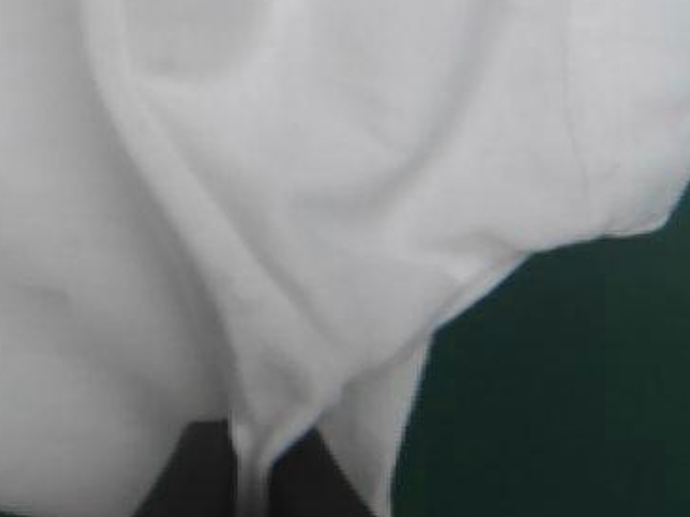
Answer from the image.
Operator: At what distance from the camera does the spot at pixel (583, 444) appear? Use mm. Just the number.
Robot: 171
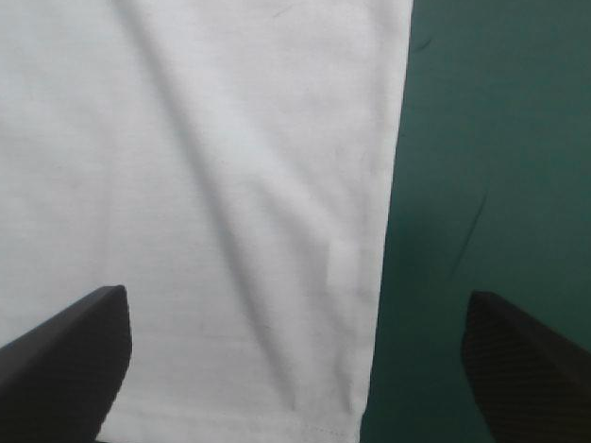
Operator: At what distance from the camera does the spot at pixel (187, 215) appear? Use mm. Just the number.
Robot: 214
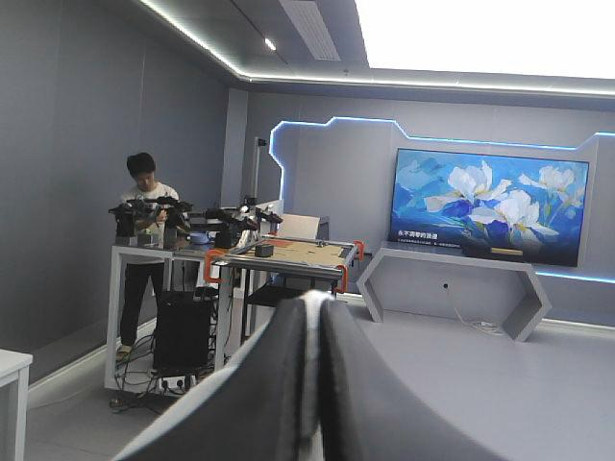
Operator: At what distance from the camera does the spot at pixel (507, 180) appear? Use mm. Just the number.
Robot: 4001
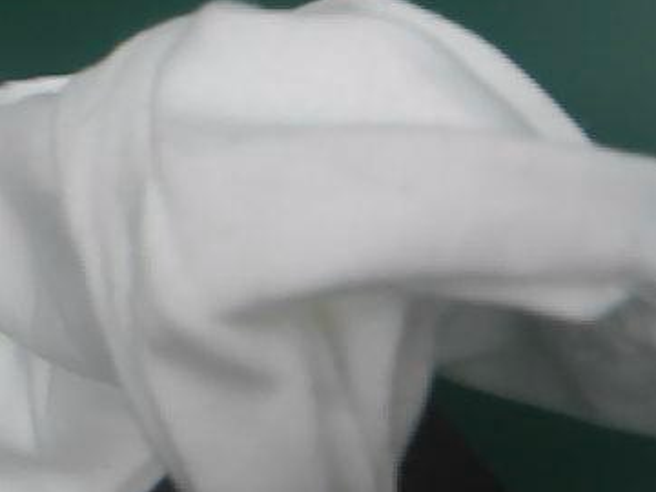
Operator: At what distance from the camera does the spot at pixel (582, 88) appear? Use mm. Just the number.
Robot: 199
